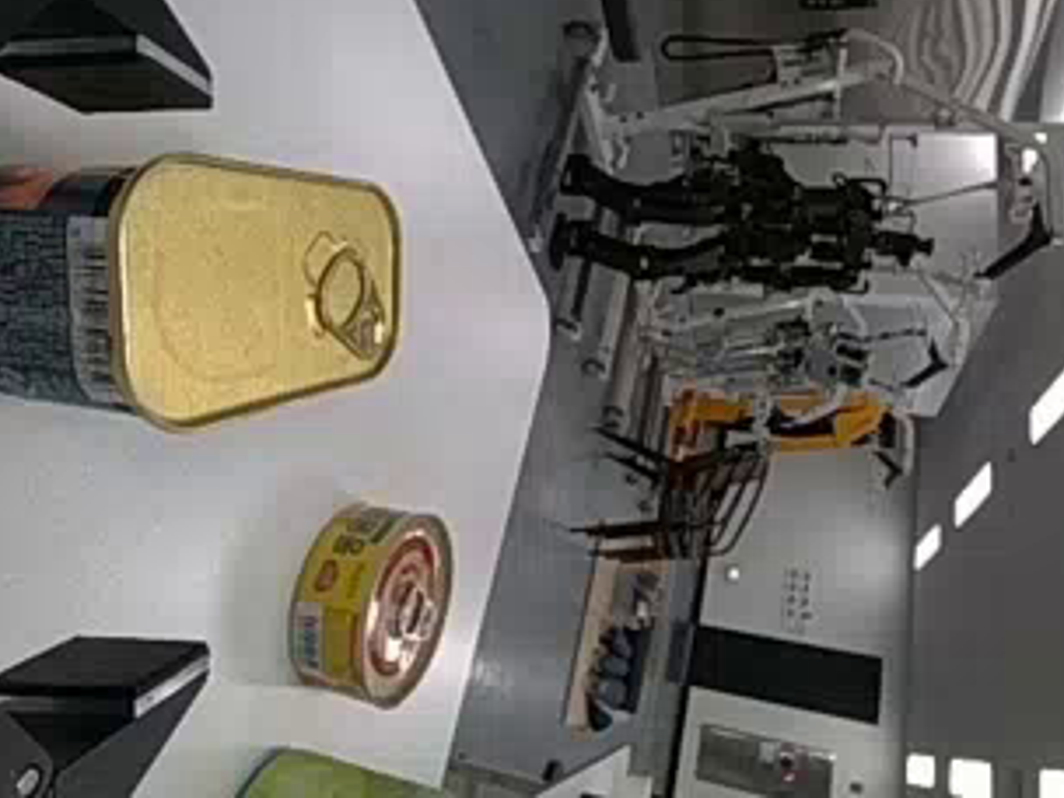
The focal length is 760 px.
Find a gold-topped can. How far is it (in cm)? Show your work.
Pixel: (169, 288)
Opposite edges: (167, 159), (179, 428)
Span in pixels = √((179 - 167)² + (428 - 159)²) = 269 px
True span ≈ 5.4 cm
Distance = focal length · true span / span in pixels = 760 · 5.4 / 269 = 15.3 cm
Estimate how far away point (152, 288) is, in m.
0.145
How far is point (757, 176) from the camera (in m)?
2.579
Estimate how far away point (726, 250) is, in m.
2.662
